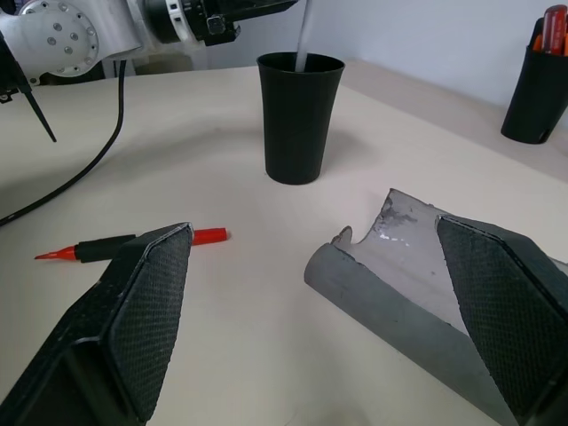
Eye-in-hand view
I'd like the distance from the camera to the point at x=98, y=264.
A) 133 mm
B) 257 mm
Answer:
B
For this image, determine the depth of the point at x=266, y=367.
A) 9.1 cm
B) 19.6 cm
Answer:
B
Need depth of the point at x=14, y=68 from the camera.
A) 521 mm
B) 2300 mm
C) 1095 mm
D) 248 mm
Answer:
D
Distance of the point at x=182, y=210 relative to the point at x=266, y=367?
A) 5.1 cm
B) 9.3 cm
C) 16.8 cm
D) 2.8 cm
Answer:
C
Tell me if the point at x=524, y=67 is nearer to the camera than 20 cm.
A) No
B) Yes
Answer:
A
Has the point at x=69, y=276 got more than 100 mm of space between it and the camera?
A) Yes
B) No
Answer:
A
